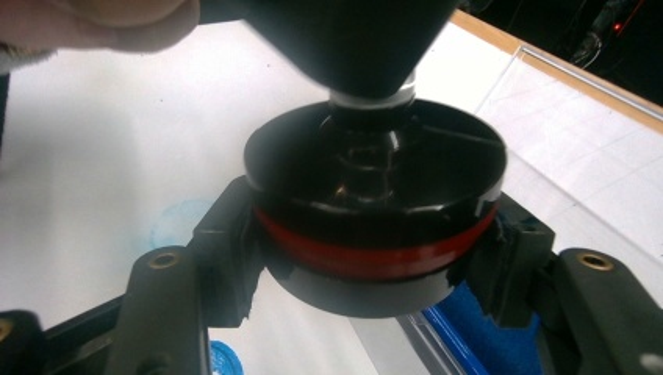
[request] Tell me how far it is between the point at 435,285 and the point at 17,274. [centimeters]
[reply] approximately 21.1 centimeters
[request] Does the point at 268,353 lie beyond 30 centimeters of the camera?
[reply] no
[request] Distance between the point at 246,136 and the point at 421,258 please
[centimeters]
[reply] approximately 21.8 centimeters
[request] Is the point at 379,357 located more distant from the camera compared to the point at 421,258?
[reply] yes
